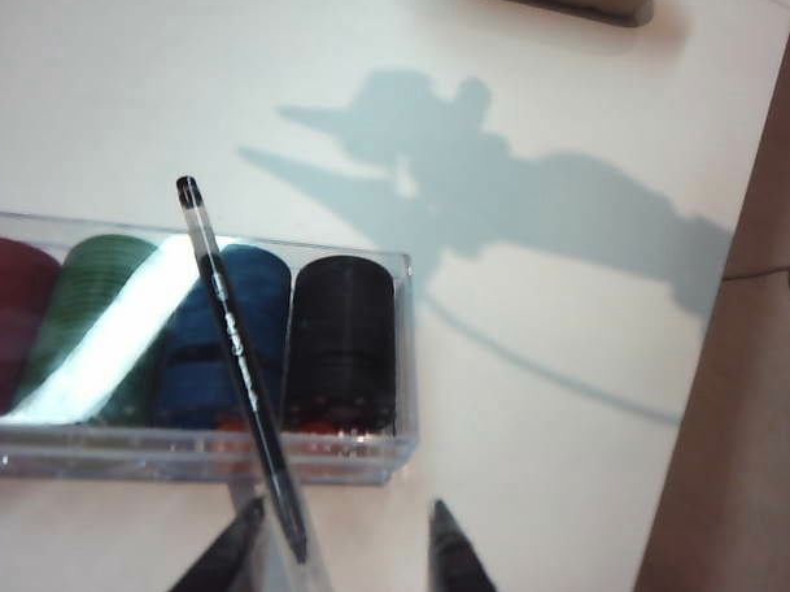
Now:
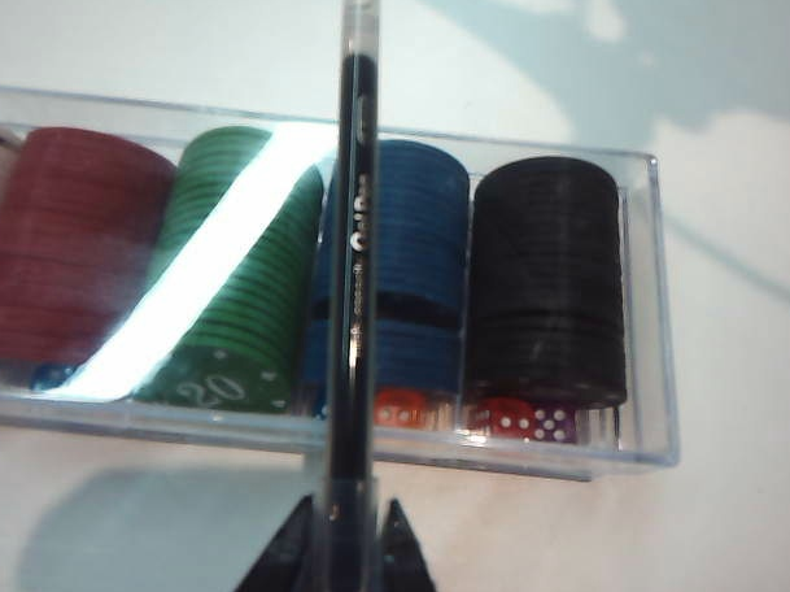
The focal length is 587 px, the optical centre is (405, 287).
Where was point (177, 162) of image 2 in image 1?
[62, 258]
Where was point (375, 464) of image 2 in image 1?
[217, 487]
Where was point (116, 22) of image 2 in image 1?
[9, 158]
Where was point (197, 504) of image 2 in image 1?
[65, 528]
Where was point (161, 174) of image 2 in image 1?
[49, 266]
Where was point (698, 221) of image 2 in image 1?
[457, 305]
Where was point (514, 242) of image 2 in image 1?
[317, 310]
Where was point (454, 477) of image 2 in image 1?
hidden
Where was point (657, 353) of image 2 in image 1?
[429, 395]
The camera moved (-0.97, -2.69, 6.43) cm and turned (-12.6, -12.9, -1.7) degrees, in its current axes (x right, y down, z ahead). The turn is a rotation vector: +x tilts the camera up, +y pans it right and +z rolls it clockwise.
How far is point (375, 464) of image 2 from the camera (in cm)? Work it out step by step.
Same point in image 1: (217, 487)
Lens distortion: small
Without the rotation = (217, 487) rotated by (12.6, 12.9, 1.7) degrees = (357, 342)
Parallax in y = 342 - 464 = -122 px
Pixels from centre = 342 - 287 = 55 px
Depth = (focal length * move down - pixels from centre * move ahead) / parallax = (587 * (-2.69) - 55 * 6.43) / (-122) = (-1579.03 - 353.65) / (-122) = -1932.68 / (-122) = 15.8 cm
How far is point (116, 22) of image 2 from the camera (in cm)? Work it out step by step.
Same point in image 1: (9, 158)
Lens distortion: small
Without the rotation = (9, 158) rotated by (12.6, 12.9, 1.7) degrees = (164, 28)
Parallax in x = 164 - 116 = 48 px
Pixels from centre = 164 - 405 = -241 px
Depth = (focal length * move right - pixels from centre * move ahead) / parallax = (587 * (-0.97) - (-241) * 6.43) / 48 = (-569.39 - (-1549.63)) / 48 = 980.24 / 48 = 20.4 cm
